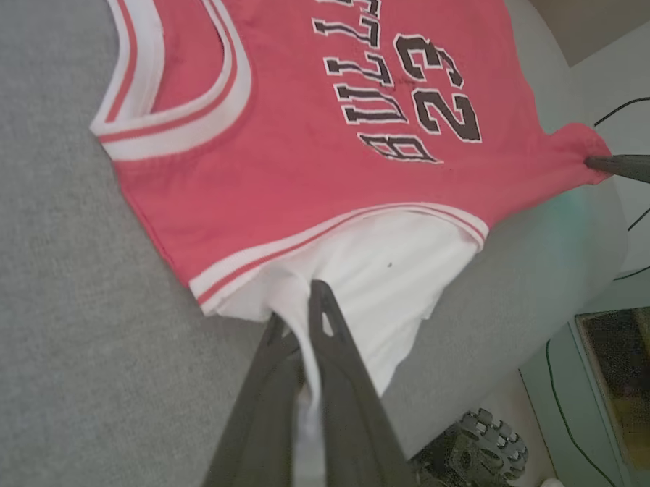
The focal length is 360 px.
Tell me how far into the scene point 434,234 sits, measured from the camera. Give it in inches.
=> 6.5 inches
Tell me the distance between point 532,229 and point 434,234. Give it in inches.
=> 9.6 inches
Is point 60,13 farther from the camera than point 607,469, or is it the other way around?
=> point 607,469
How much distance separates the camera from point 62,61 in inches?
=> 5.9 inches
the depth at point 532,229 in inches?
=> 14.0 inches
